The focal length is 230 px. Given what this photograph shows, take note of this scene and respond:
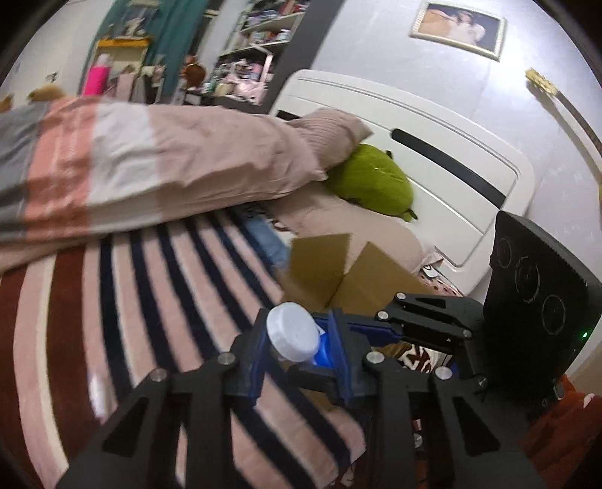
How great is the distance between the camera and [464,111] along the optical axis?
2.184ft

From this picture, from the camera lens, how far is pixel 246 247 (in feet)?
1.706

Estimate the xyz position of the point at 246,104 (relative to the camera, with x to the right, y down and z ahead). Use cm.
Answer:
(-34.2, -96.7, 123.0)

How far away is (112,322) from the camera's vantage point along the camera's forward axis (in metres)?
0.245

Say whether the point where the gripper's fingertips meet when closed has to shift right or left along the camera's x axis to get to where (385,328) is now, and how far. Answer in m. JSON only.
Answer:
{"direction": "right", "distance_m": 0.052}

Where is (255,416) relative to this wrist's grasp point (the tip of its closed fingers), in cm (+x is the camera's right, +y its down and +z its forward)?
(-5.6, 17.1, 10.5)

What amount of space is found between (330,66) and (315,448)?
68.23 inches

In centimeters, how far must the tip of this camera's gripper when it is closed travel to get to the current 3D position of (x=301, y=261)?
16.8

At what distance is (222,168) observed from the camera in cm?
47.3

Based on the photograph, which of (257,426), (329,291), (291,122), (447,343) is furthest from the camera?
(291,122)

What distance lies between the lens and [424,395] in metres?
0.062

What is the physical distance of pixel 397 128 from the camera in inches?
31.23

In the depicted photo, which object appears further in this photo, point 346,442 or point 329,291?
point 329,291

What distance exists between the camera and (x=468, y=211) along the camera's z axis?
639mm

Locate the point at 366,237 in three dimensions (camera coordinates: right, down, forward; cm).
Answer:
(17.0, -4.2, 56.9)

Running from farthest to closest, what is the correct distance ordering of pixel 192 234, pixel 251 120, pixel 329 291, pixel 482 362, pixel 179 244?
pixel 251 120, pixel 192 234, pixel 179 244, pixel 329 291, pixel 482 362

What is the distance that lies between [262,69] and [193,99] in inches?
24.49

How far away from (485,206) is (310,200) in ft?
2.014

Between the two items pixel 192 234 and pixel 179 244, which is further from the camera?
pixel 192 234

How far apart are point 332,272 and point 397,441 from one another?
0.319 metres

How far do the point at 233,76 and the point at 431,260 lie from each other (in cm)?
168.2

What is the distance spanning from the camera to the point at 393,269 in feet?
1.089

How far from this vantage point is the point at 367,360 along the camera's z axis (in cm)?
7.8

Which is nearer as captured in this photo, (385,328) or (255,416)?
(385,328)

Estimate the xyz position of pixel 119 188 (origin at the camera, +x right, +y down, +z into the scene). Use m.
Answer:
(-0.349, -0.128, 0.332)

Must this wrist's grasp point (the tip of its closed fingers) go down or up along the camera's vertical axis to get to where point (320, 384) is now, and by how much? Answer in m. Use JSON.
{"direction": "down", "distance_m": 0.027}

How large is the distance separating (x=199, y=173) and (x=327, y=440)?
1.765 ft
